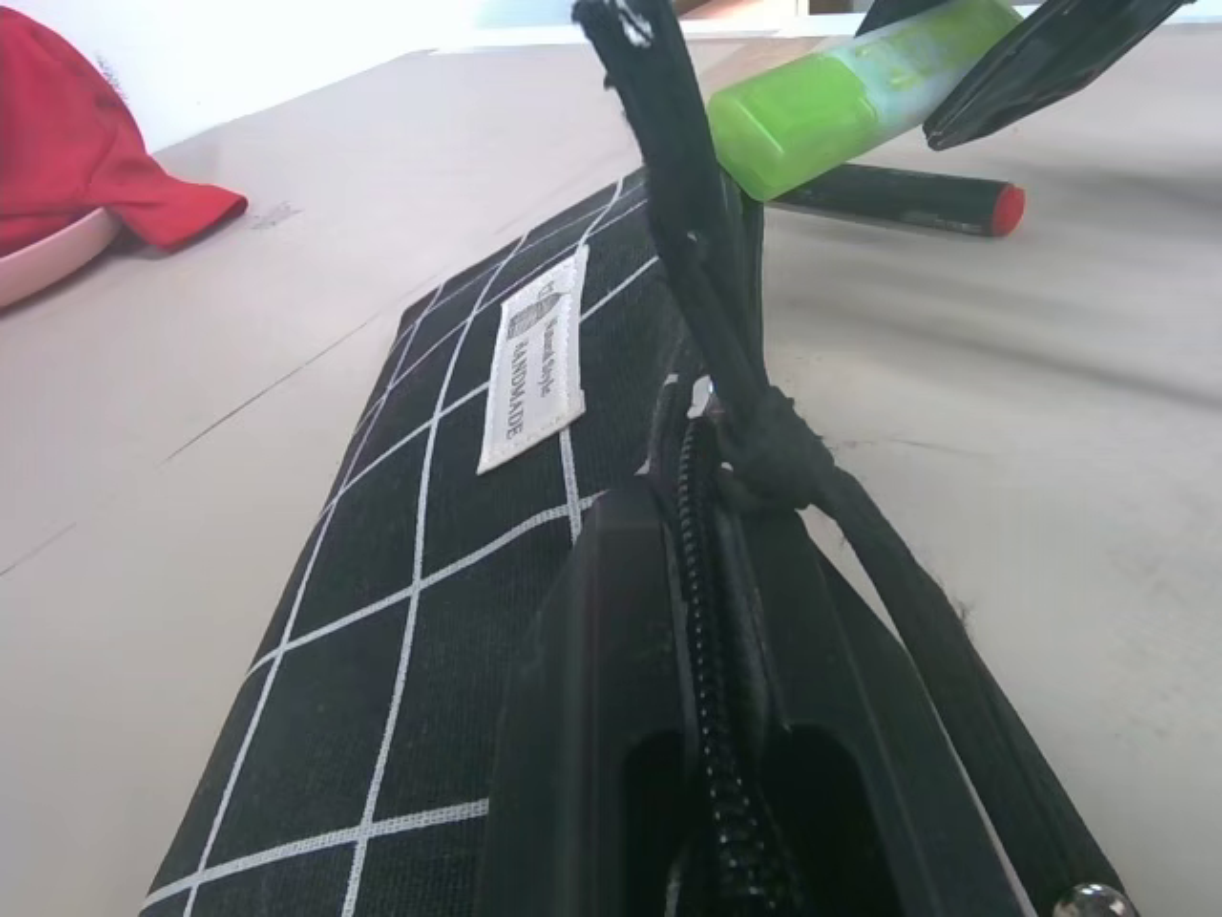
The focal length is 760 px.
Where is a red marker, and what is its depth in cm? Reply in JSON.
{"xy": [900, 201], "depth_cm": 27.8}
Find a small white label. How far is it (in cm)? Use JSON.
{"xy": [529, 358], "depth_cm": 16.6}
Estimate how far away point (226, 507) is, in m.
0.208
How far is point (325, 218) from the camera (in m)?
0.394
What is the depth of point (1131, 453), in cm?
17.0
